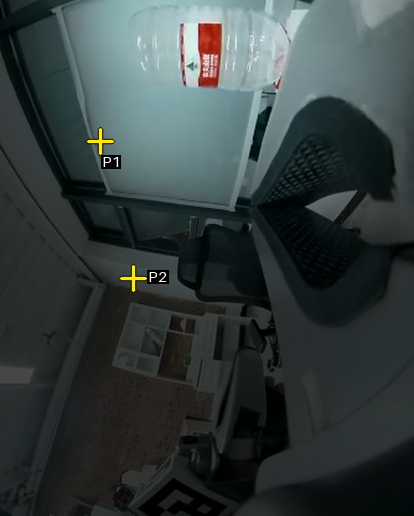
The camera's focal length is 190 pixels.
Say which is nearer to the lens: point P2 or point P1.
Point P1.

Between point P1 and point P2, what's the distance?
6.4 ft.

